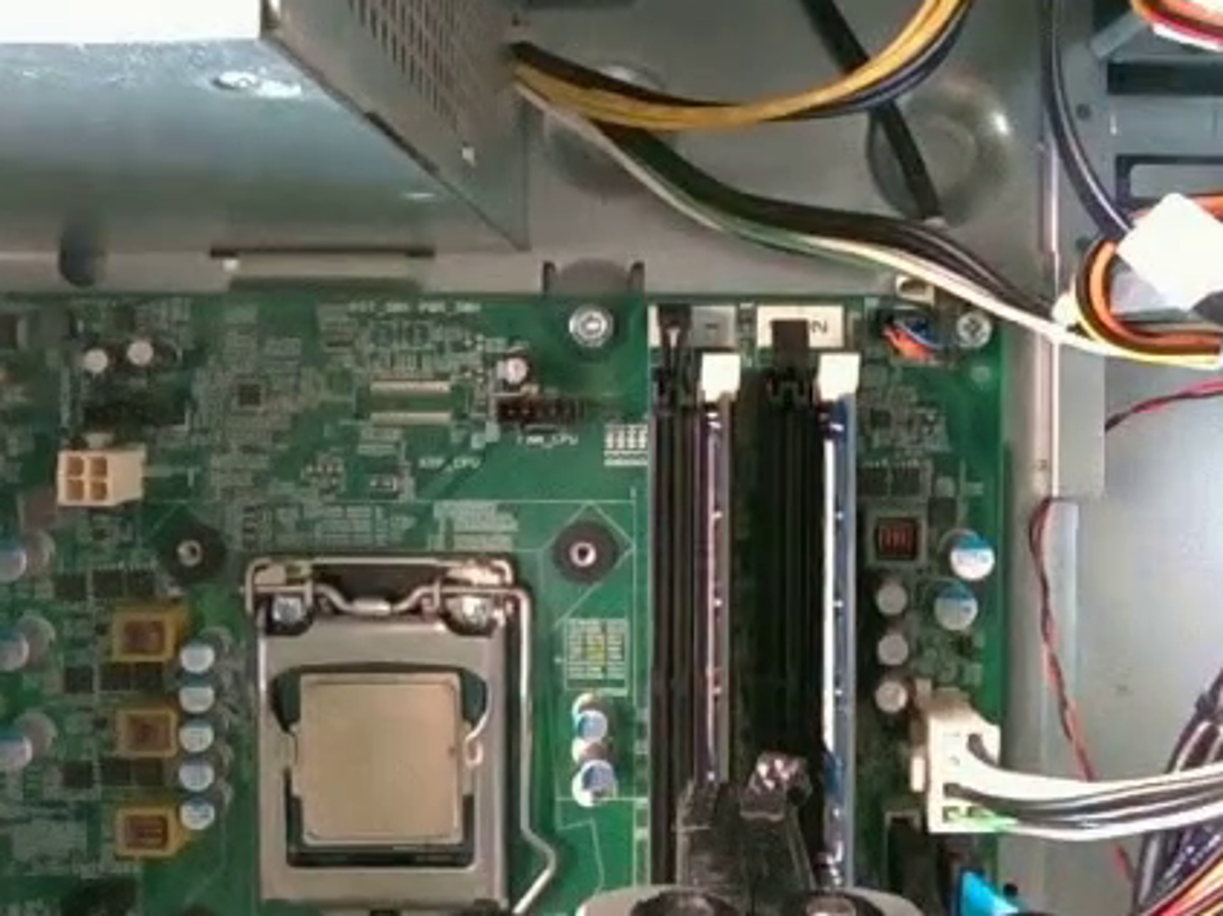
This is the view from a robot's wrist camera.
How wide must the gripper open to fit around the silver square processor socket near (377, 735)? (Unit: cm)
3.2 cm
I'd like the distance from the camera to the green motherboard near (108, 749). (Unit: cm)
21.9 cm
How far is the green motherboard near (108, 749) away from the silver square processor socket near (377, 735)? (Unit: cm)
5.4 cm
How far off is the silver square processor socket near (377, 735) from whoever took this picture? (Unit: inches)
8.4 in
